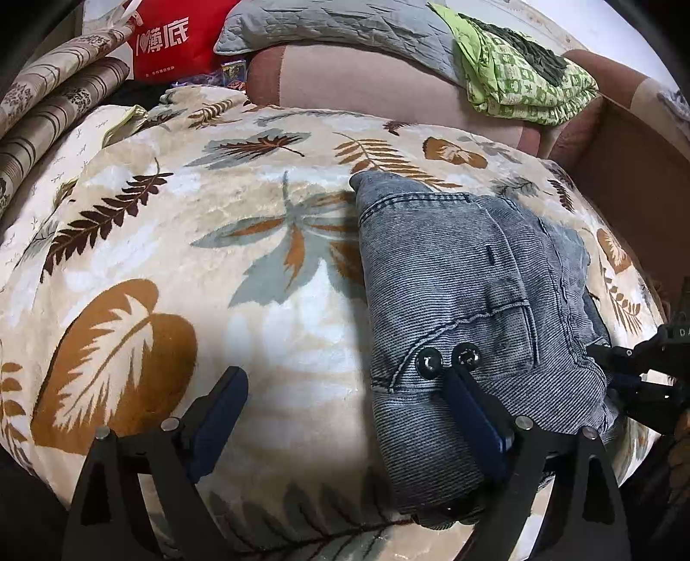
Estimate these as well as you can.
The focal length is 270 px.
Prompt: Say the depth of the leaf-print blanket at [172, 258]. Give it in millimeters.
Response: 160 millimeters

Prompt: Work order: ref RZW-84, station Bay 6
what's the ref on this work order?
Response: The ref is RZW-84.

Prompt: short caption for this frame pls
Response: Folded denim on a patterned bedspread

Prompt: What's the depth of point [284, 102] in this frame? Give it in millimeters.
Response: 479 millimeters

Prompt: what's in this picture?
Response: A wrist or gripper camera view of a folded grey denim garment on a leaf-print cover, with black gripper fingers in front and cushions, a red bag and green fabric behind.

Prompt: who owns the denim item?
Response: Can't tell from the photo who it belongs to.

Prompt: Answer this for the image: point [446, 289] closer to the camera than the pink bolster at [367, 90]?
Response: yes

